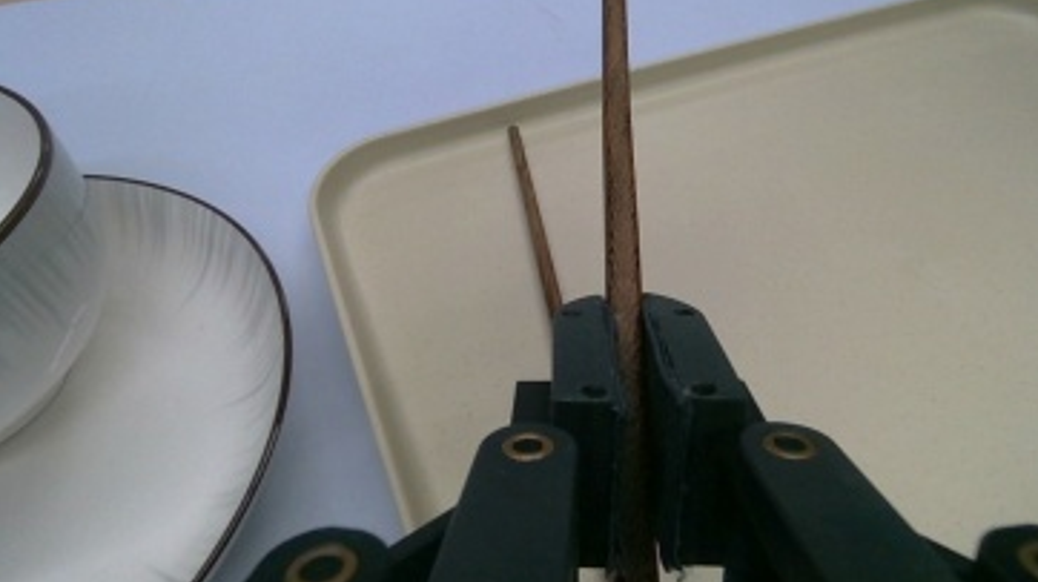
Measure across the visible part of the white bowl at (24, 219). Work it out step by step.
Real span: about 8.0 cm
Edge pixels: (27, 101), (27, 420)
Span in the image = 420 - 101 = 319 px
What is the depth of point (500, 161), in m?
0.249
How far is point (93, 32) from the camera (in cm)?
31.5
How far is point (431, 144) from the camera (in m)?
0.250
